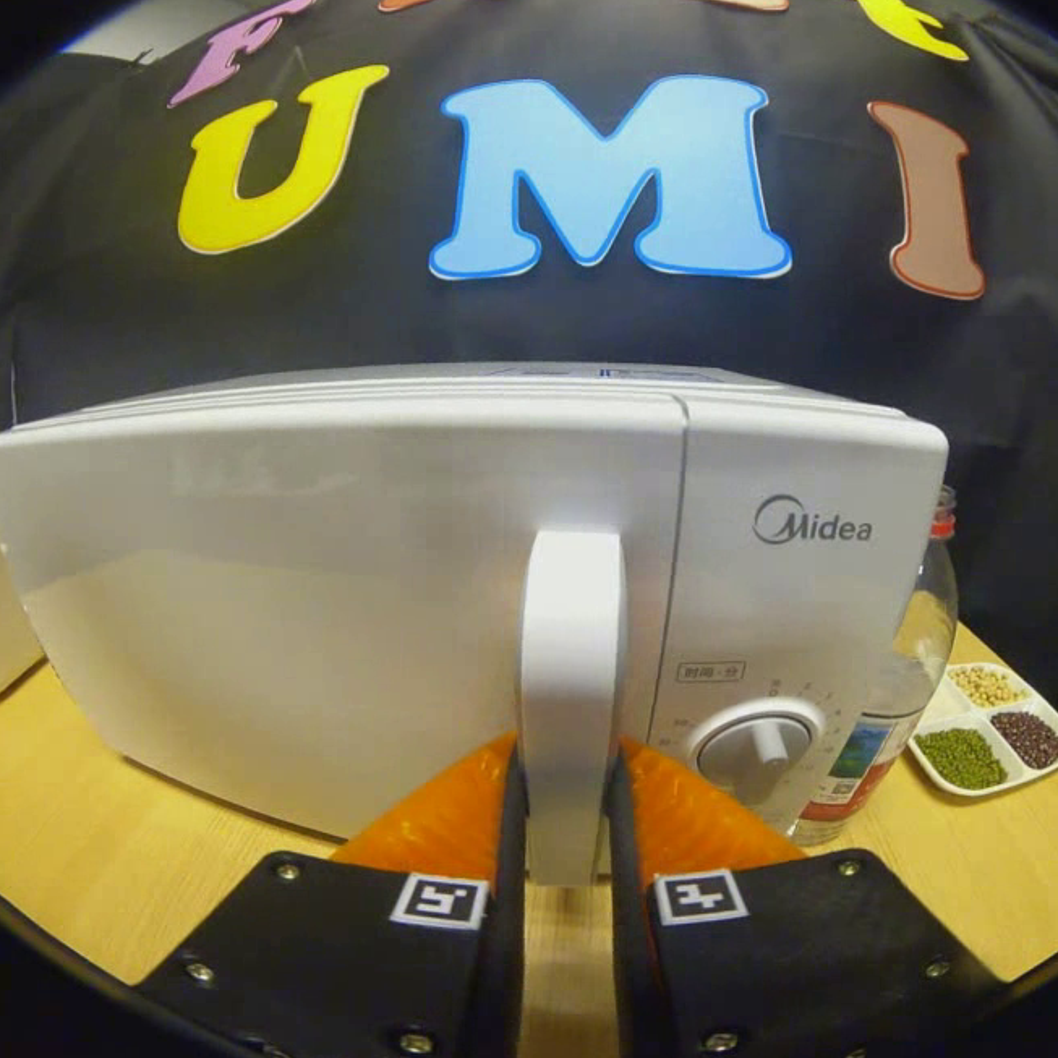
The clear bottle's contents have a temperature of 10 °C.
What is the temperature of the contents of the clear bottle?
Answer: 10 °C
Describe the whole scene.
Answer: A gripper with orange fingers is around the handle of a white Midea appliance on a pale table. To the right are a clear bottle with a red ring at its neck and a white divided dish of beans or seeds. Behind them, colourful letters are fixed to a black backdrop.
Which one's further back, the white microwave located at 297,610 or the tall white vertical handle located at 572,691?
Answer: white microwave
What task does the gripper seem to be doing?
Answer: Opening or closing the microwave door
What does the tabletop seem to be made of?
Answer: Light-coloured wood
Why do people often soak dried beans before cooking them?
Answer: Soaking softens the beans so that they cook faster.
